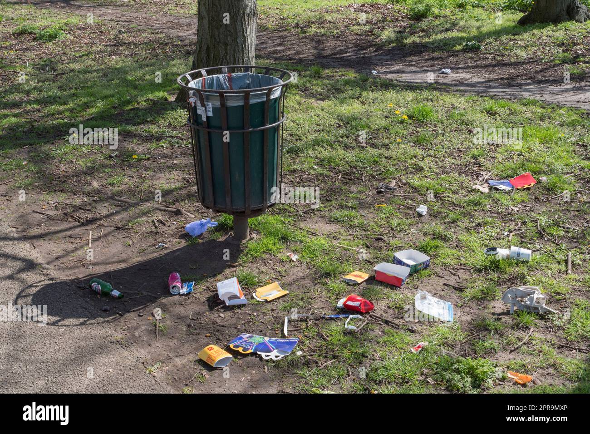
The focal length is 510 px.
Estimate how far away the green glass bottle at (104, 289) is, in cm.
390.8
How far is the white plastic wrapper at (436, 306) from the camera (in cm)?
372.9
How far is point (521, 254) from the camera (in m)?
4.230
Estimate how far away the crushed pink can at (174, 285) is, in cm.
395.3
